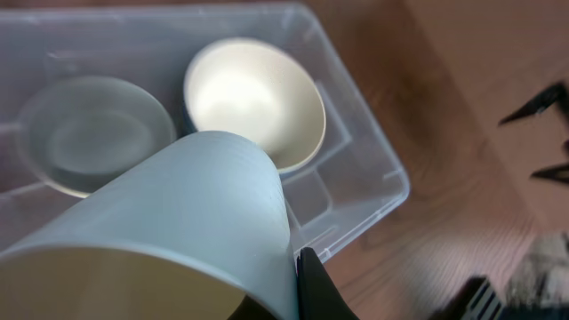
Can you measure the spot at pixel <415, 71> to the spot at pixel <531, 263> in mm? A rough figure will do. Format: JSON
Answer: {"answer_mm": 529}
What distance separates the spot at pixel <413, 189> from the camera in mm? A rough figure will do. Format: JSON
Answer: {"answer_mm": 556}
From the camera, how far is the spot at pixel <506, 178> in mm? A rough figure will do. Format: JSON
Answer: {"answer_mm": 752}
